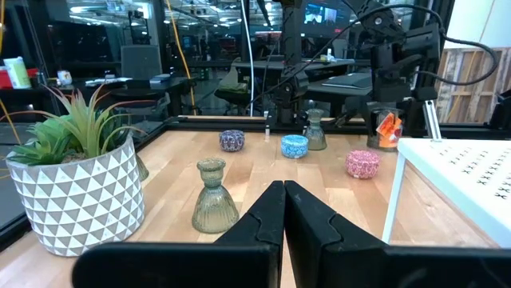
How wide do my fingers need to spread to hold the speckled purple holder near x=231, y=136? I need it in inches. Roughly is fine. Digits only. 2
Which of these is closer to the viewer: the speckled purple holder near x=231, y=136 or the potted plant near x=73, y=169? potted plant
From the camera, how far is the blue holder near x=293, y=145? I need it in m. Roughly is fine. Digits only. 0.59
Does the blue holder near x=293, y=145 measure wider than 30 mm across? Yes.
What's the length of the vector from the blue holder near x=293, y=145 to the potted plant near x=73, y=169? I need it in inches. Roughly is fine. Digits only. 16
